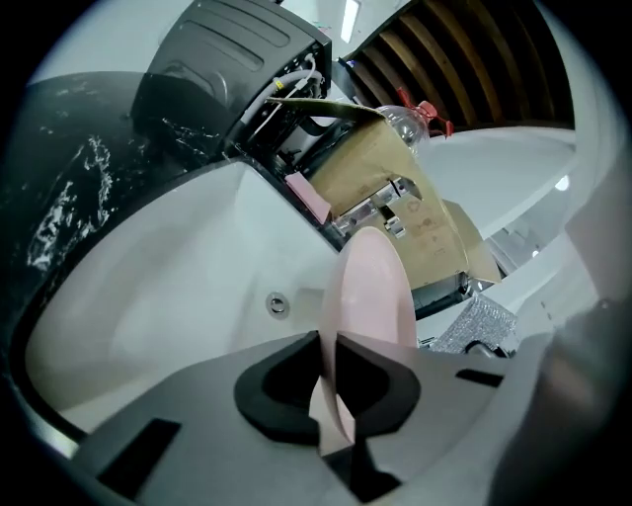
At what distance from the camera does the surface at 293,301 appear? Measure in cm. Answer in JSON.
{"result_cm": 33.3}
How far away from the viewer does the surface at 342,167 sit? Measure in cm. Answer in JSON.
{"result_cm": 31.4}
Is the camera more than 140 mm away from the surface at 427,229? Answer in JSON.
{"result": true}
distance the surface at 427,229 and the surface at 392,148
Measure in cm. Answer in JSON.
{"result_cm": 22.6}
